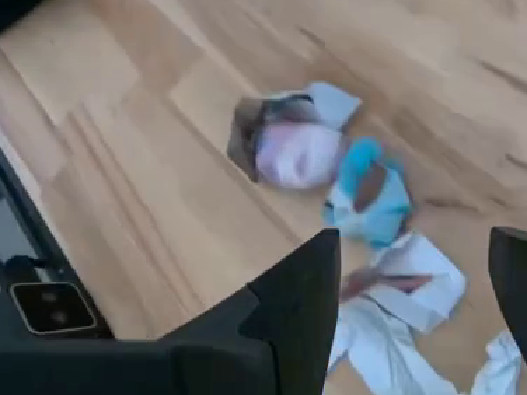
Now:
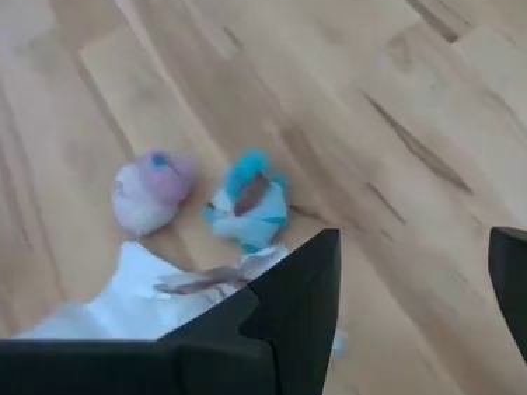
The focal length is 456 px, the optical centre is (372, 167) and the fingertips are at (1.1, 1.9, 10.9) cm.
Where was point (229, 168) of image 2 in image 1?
[341, 167]
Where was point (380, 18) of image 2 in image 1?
out of view
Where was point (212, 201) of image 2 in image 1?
[329, 199]
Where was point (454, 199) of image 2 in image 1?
out of view
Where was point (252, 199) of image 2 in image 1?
[371, 192]
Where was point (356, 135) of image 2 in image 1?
[476, 105]
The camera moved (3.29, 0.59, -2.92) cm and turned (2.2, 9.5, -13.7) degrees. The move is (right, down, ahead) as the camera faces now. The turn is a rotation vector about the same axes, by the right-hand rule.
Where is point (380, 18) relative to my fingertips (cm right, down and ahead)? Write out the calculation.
Match in image 1: out of view, so can't triangulate
Depth ≈ 33.6 cm
Right of the camera = (x - centre x) × depth / focal length = (380 - 372) × 33.6 / 456 = 0.6 cm
Down from the camera = (y - centre y) × depth / focal length = (18 - 167) × 33.6 / 456 = -11.0 cm
Offset = (right, down, depth) - fingertips = (0.6, -11.0, 33.6) - (1.1, 1.9, 10.9) = (-0.5, -12.9, 22.7) cm
Would the fingertips close on that exact spot? no
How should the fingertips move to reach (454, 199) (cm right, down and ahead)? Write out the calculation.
Match in image 1: out of view, so can't triangulate
Depth ≈ 28.4 cm
Right of the camera = (x - centre x) × depth / focal length = (454 - 372) × 28.4 / 456 = 5.1 cm
Down from the camera = (y - centre y) × depth / focal length = (199 - 167) × 28.4 / 456 = 2.0 cm
Offset = (right, down, depth) - fingertips = (5.1, 2.0, 28.4) - (1.1, 1.9, 10.9) = (4.0, 0.1, 17.5) cm
Would the fingertips close on that exact spot? no
